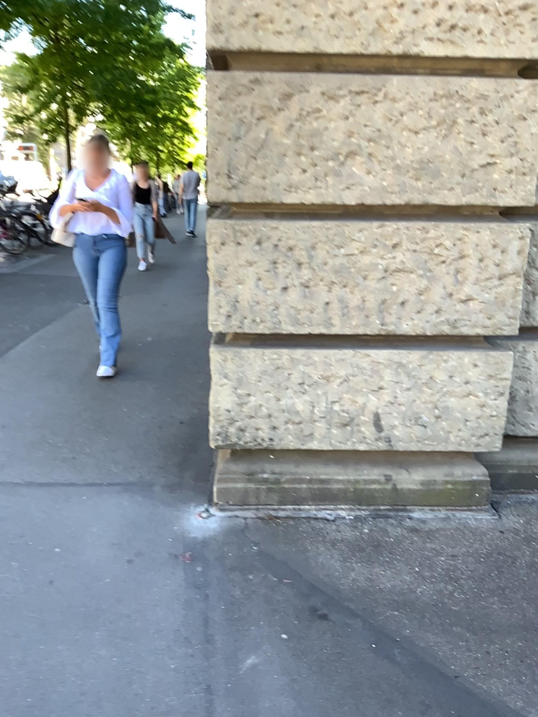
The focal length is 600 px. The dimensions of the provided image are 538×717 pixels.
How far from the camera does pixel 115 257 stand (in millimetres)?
4344

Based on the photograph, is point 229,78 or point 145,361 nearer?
point 229,78

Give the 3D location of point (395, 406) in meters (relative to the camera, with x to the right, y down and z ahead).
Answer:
(0.52, 0.21, 2.51)

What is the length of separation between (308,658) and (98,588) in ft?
2.55

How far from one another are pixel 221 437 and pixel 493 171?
149 centimetres

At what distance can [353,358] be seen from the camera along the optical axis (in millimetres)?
2451

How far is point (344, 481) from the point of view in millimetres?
2619

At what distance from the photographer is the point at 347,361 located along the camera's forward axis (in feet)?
8.05

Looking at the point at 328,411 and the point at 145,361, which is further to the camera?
the point at 145,361

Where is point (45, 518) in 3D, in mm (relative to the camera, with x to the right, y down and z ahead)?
(-945, 679, 2518)

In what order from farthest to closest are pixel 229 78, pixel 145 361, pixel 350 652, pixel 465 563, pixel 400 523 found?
pixel 145 361 → pixel 400 523 → pixel 465 563 → pixel 229 78 → pixel 350 652

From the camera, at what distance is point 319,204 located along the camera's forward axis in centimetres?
227

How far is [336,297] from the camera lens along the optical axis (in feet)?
7.79

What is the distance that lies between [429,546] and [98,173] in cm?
333

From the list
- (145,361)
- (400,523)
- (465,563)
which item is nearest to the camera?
(465,563)

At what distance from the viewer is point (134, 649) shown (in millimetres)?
1834

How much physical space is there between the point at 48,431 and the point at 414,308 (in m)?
2.15

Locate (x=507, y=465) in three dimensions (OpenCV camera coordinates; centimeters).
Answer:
(105, 48, 267)

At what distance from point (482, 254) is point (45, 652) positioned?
205cm

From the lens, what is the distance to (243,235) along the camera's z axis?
2.28 meters

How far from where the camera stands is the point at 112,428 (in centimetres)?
342

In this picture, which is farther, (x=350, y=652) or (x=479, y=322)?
(x=479, y=322)

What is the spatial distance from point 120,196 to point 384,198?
2633mm
